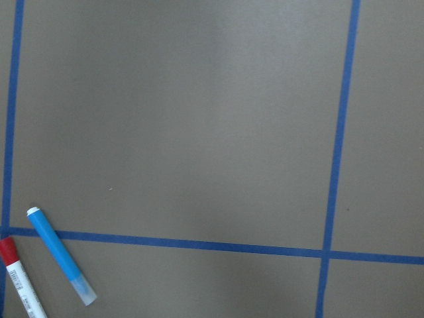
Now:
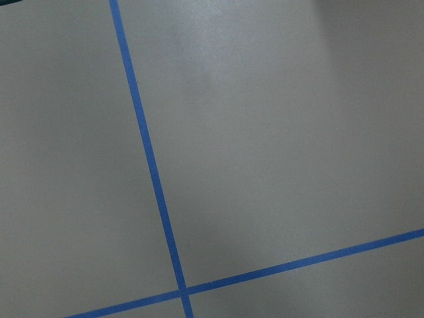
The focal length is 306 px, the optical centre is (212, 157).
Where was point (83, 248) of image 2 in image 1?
[244, 177]
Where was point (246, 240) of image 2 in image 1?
[404, 223]
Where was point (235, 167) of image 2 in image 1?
[418, 148]
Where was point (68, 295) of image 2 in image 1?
[212, 219]
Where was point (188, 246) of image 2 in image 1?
[346, 210]
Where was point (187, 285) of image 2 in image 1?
[331, 249]
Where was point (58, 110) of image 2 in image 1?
[269, 34]
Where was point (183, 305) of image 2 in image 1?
[320, 266]
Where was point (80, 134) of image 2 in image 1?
[282, 65]
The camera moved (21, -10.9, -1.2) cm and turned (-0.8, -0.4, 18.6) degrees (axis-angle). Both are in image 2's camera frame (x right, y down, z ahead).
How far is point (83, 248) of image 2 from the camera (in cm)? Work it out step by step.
Match in image 1: (244, 177)
Lens distortion: small
Without the rotation = (244, 177) rotated by (0.8, 0.4, -18.6) degrees = (250, 161)
Shift in x = 250 - 83 = 167 px
Pixels from centre = 250 - 212 = 38 px
Depth = (focal length × move right - pixels from centre × move ahead) / shift = (306 × 21 - 38 × (-1.2)) / 167 = (6426 - (-45.6)) / 167 = 6471.6 / 167 = 38.8 cm
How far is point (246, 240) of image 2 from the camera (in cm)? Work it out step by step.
Match in image 1: (404, 223)
Lens distortion: small
Without the rotation = (404, 223) rotated by (0.8, 0.4, -18.6) degrees = (417, 154)
Shift in x = 417 - 246 = 171 px
Pixels from centre = 417 - 212 = 205 px
Depth = (focal length × move right - pixels from centre × move ahead) / shift = (306 × 21 - 205 × (-1.2)) / 171 = (6426 - (-246)) / 171 = 6672 / 171 = 39.0 cm
